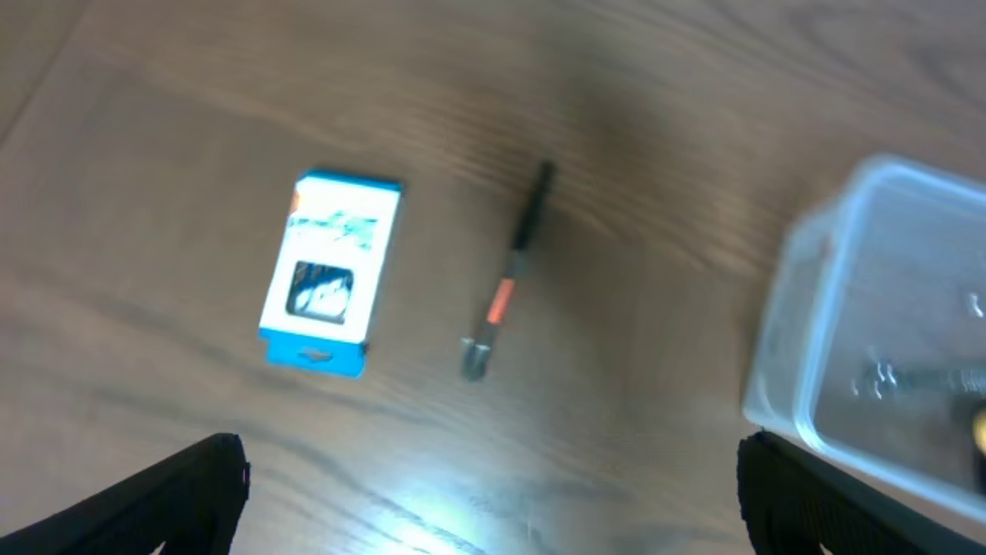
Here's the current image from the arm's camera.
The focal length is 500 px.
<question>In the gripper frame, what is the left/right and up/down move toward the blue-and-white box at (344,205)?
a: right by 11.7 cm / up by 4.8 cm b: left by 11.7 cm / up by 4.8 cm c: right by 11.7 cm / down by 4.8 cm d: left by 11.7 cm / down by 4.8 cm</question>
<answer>d</answer>
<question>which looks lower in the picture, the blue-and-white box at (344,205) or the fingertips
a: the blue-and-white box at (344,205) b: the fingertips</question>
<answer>b</answer>
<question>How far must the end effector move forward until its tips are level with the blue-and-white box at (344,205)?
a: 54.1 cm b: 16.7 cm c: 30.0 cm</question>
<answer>c</answer>
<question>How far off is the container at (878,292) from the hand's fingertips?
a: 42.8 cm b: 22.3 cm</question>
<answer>a</answer>
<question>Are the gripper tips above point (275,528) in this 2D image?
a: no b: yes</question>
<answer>b</answer>
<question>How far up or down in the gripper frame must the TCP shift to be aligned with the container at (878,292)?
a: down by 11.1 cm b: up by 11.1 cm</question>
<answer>a</answer>
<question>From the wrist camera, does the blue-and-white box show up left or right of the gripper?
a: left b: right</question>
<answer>a</answer>
